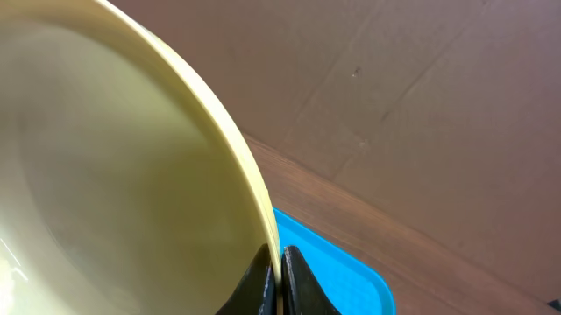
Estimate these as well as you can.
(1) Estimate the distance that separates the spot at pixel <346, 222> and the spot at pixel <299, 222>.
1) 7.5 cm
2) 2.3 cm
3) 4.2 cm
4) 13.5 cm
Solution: 4
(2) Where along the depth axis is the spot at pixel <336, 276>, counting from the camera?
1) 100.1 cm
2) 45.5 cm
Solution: 2
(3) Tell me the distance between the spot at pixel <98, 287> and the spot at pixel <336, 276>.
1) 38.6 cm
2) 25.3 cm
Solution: 1
